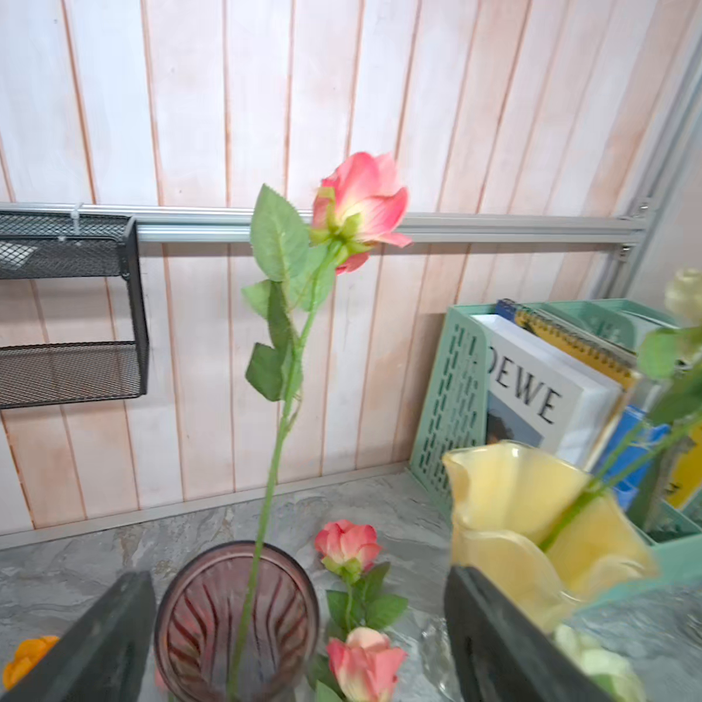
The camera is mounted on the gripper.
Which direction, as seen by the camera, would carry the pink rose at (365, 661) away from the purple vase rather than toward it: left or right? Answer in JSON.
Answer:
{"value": "right"}
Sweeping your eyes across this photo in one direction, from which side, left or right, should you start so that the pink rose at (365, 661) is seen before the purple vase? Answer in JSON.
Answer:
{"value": "right"}
